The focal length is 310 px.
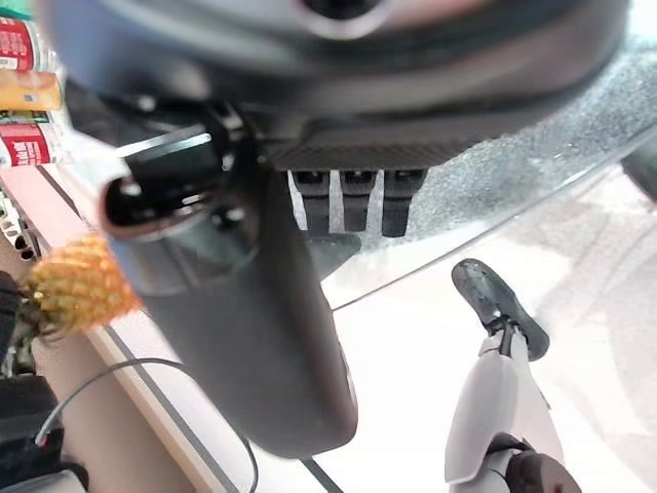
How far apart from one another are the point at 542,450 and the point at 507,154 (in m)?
0.358

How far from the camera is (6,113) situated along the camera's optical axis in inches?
15.42

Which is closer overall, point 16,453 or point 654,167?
point 16,453

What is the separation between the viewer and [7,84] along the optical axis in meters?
0.374

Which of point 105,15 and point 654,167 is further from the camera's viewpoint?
point 654,167

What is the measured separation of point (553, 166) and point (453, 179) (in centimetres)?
12.5

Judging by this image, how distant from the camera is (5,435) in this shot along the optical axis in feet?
0.576

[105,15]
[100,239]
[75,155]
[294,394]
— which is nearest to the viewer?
[105,15]

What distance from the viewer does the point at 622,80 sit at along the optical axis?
339 mm

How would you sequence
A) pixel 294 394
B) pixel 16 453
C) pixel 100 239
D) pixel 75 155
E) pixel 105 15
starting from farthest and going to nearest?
pixel 75 155 → pixel 100 239 → pixel 16 453 → pixel 294 394 → pixel 105 15

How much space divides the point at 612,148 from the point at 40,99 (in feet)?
2.376

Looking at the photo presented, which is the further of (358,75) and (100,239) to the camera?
(100,239)

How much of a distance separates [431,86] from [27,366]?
0.325 meters

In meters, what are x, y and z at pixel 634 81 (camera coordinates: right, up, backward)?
(0.336, 0.190, -0.333)

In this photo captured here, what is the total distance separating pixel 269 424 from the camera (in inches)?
2.51

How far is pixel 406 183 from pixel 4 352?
0.295m

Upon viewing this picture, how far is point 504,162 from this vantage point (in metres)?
0.436

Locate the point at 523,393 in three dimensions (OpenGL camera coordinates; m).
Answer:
(0.177, -0.125, -0.281)

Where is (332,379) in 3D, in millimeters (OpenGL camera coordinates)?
(1, -26, -65)

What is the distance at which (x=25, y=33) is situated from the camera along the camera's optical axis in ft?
1.184

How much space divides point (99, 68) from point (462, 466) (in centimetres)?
28.6

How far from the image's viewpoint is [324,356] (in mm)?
62

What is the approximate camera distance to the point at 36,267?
0.252 m
